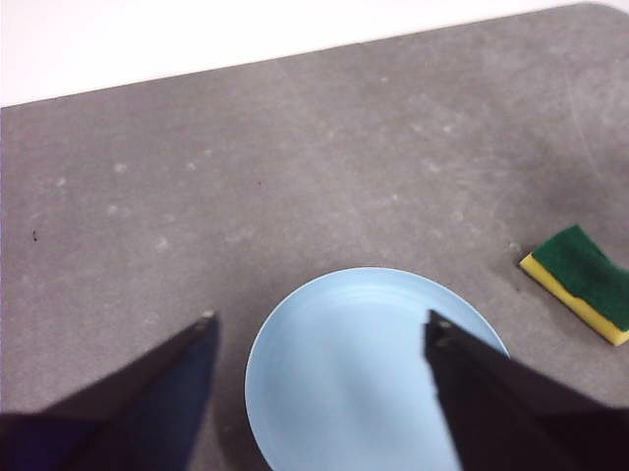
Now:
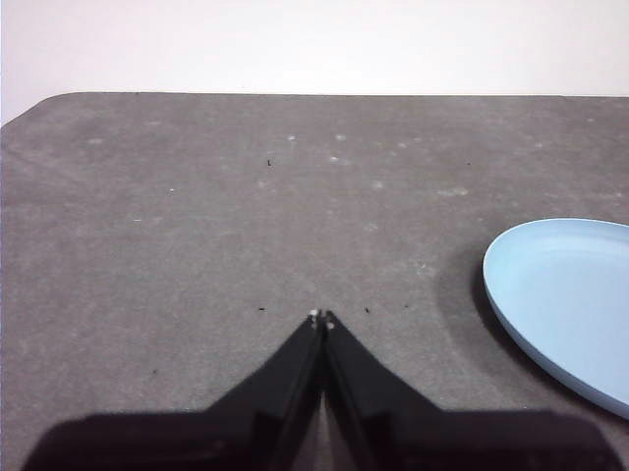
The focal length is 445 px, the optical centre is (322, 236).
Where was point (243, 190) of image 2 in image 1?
[4, 297]
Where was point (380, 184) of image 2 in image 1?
[165, 242]
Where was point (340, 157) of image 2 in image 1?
[120, 204]
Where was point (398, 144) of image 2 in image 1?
[187, 166]
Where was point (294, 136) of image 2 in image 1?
[65, 179]
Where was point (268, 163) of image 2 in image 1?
[34, 236]
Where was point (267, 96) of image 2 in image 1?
[30, 106]
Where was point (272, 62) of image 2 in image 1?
[22, 65]
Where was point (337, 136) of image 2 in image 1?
[117, 167]
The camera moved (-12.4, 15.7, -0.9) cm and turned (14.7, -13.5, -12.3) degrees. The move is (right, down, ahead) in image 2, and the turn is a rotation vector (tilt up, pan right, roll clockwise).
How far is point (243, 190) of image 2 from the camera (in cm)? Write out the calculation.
Same point in image 1: (4, 297)
Lens distortion: small
Corrected for the turn = (4, 297) rotated by (-14.7, 13.5, 12.3) degrees = (114, 348)
Shift in y = 348 - 190 = 158 px
Pixels from centre = 348 - 236 = 112 px
Depth = (focal length * move down - pixels from centre * move ahead) / shift = (445 * 15.7 - 112 * (-0.9)) / 158 = (6986.5 - (-100.8)) / 158 = 7087.3 / 158 = 44.9 cm
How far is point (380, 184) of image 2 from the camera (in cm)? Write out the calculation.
Same point in image 1: (165, 242)
Lens distortion: small
Corrected for the turn = (165, 242) rotated by (-14.7, 13.5, 12.3) degrees = (263, 333)
Shift in y = 333 - 184 = 149 px
Pixels from centre = 333 - 236 = 97 px
Depth = (focal length * move down - pixels from centre * move ahead) / shift = (445 * 15.7 - 97 * (-0.9)) / 149 = (6986.5 - (-87.3)) / 149 = 7073.8 / 149 = 47.5 cm
